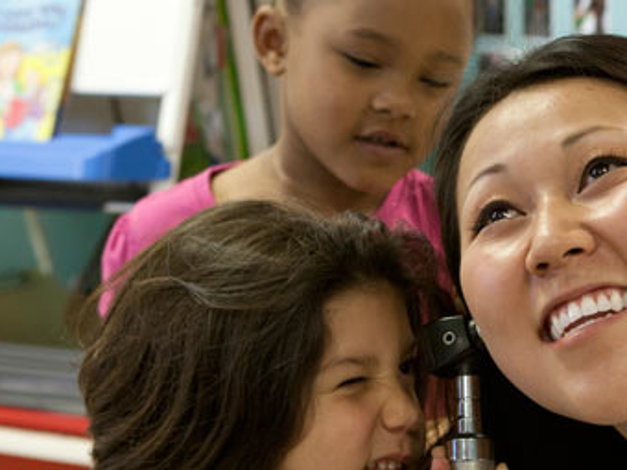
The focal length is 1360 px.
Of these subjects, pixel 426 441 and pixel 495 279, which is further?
pixel 426 441

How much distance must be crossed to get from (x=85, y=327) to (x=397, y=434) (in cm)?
36

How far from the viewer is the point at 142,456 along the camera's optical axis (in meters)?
1.08

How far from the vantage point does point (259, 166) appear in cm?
152

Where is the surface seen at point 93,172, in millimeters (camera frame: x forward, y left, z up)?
(1950, 311, 88)

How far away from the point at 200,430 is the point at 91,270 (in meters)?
1.20

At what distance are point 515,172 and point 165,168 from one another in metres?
1.20

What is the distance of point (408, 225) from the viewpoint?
1.20 meters

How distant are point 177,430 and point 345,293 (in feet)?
0.57

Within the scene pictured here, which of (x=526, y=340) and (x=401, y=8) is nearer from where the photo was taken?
(x=526, y=340)

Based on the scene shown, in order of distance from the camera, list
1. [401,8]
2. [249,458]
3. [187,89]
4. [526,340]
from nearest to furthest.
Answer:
[526,340]
[249,458]
[401,8]
[187,89]

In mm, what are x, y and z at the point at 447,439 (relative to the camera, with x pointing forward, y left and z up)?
(1004, -99, -152)

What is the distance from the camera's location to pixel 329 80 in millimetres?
1422

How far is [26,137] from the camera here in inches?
84.0

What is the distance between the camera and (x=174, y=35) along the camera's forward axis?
2.09 meters

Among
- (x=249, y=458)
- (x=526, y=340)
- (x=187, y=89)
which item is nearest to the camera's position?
(x=526, y=340)

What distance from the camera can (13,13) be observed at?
227 cm

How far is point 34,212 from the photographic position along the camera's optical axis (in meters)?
2.82

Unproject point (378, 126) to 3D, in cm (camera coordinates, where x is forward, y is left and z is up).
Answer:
(141, -7, 11)

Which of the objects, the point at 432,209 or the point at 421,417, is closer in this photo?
the point at 421,417

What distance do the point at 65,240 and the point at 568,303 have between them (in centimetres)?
229

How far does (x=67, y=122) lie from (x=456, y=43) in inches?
40.2

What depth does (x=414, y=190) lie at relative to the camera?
56.7 inches
